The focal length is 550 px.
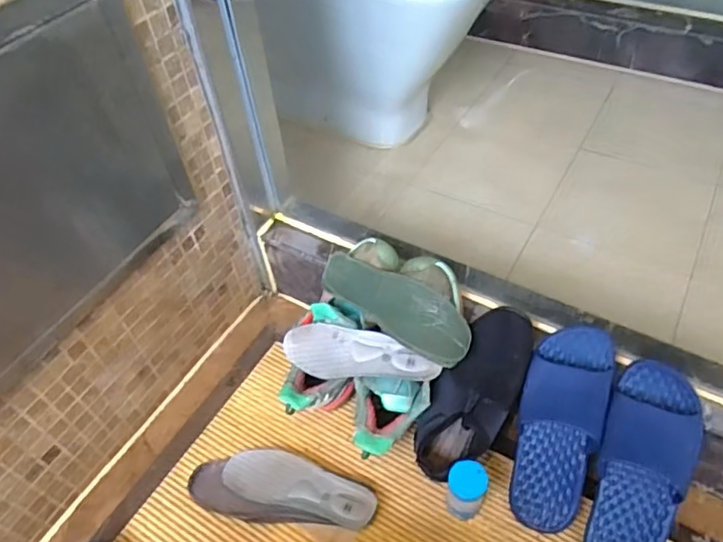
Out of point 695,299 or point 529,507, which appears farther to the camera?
point 695,299

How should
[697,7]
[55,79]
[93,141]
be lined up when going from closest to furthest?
1. [55,79]
2. [93,141]
3. [697,7]

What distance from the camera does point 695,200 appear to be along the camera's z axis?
118.1cm

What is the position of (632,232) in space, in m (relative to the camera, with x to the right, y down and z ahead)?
(0.554, -0.079, 1.131)

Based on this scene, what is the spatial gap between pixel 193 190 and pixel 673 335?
82.7cm

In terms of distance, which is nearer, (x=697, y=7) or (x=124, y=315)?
(x=124, y=315)

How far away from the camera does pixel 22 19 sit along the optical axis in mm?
532

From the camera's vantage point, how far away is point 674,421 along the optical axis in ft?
2.262

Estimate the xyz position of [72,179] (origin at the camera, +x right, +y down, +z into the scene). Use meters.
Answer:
(-0.330, -0.105, 0.634)

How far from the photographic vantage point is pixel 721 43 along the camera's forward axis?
1.403 m

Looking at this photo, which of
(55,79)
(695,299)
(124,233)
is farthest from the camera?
(695,299)

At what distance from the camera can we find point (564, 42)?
159.9cm

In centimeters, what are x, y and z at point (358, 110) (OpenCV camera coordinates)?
(-0.6, -38.0, 131.3)

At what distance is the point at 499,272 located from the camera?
1.087m

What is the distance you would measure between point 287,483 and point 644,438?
478mm

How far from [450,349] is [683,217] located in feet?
2.363

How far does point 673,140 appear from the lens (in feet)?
4.352

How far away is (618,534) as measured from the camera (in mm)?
710

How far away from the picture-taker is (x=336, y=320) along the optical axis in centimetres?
80.3

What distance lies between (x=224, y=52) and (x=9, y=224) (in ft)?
1.183

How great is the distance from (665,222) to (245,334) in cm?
88.1

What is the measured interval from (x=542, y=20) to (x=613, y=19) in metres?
0.194

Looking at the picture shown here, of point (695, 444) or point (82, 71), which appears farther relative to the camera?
point (695, 444)
